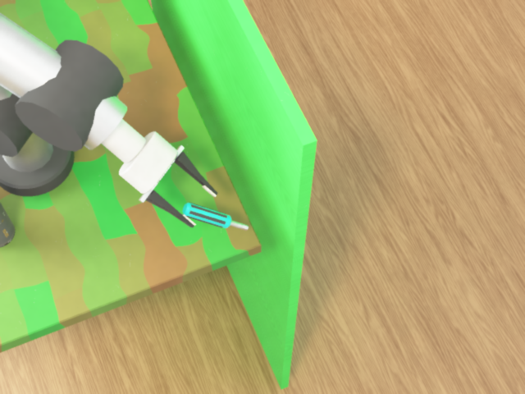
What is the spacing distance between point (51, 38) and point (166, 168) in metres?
0.478

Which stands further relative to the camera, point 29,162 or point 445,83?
point 445,83

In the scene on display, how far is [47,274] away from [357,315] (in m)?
1.136

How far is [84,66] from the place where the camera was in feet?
3.843

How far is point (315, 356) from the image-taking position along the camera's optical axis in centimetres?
225.1

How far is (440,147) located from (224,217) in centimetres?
138.9

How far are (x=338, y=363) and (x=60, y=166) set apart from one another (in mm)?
1102

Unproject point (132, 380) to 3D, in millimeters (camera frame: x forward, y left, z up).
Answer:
(2219, 337, -475)

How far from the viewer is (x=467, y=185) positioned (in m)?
2.489

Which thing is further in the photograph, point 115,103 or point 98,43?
point 98,43

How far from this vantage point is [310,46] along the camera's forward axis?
2.720 metres

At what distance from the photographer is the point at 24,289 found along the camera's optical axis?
1.345 meters

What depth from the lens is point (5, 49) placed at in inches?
44.71

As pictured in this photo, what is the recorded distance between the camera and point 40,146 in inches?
53.83

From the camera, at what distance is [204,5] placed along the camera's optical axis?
4.633ft

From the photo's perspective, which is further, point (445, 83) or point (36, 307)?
point (445, 83)

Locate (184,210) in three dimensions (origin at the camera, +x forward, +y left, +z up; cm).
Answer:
(128.2, 11.6, -2.0)
